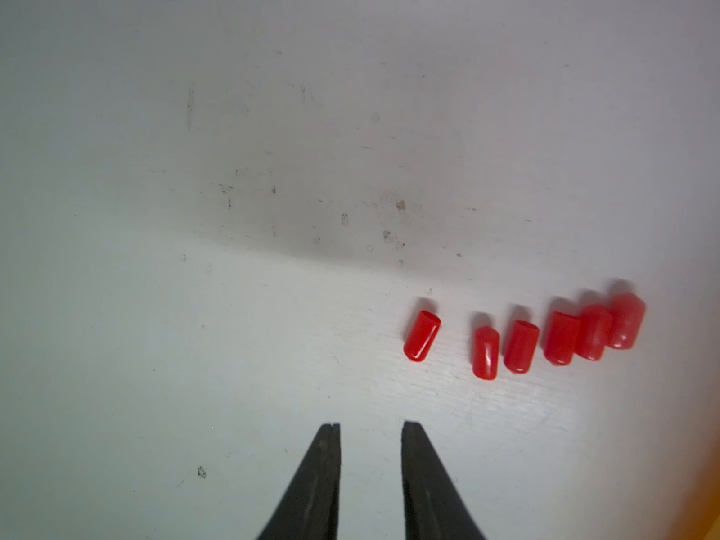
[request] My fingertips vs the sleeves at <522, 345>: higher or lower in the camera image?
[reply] Lower
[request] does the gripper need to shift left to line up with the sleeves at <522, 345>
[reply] Nope
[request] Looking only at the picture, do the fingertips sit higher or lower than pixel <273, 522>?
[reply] Higher
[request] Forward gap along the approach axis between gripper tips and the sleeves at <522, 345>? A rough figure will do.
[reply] Roughly 49 mm
